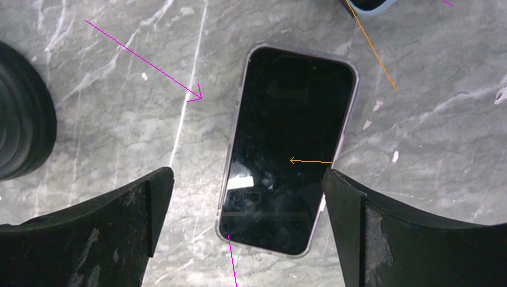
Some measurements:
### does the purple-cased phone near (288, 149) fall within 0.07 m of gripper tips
Yes.

